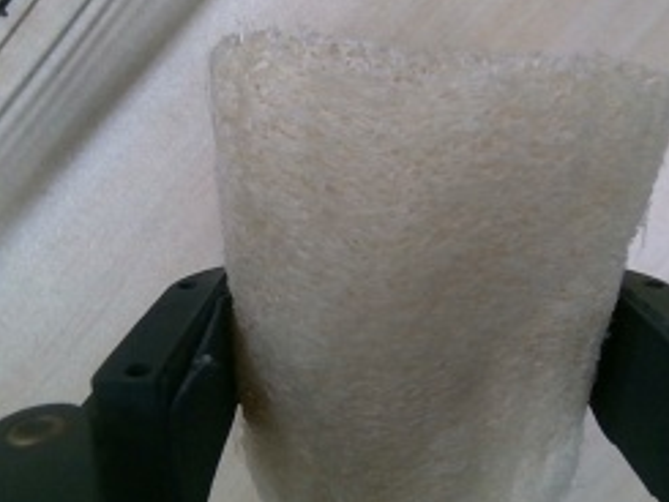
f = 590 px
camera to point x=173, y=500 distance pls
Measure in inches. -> 2.7
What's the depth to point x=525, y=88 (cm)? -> 6.0
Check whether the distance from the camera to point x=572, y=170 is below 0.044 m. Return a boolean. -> False
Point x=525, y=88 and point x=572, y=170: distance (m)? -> 0.011
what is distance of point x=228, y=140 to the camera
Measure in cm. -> 7.1
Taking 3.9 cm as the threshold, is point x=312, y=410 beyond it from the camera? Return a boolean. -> True
